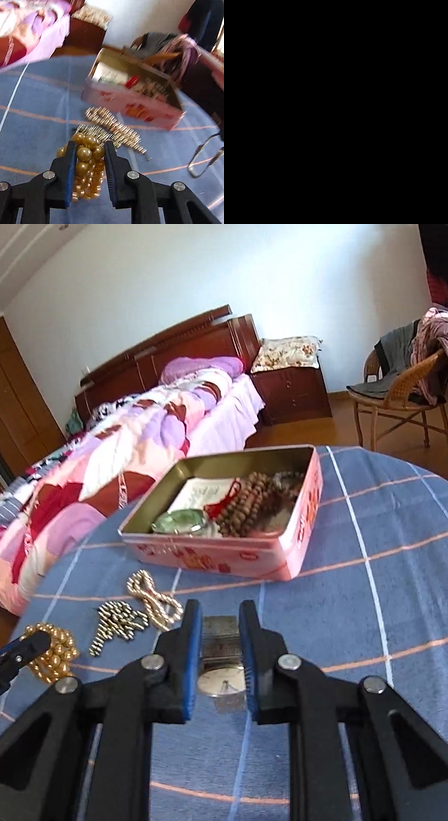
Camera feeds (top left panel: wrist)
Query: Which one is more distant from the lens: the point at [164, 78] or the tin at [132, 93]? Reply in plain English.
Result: Out of the point at [164, 78] and the tin at [132, 93], the one further from the camera is the point at [164, 78].
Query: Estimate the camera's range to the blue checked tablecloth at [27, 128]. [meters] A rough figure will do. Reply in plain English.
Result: The camera sees the blue checked tablecloth at [27, 128] at a depth of 0.18 meters.
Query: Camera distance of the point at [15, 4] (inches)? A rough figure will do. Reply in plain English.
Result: The distance between the lens and the point at [15, 4] is 42 inches.
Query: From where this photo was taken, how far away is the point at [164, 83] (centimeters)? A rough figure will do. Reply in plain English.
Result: The camera is separated from the point at [164, 83] by 40 centimeters.
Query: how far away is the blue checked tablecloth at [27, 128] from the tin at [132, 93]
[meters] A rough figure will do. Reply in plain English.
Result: The estimated distance from the blue checked tablecloth at [27, 128] to the tin at [132, 93] is 0.17 meters.
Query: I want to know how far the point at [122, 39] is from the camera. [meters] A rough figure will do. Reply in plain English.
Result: Seen from the camera, the point at [122, 39] lies at a depth of 2.38 meters.
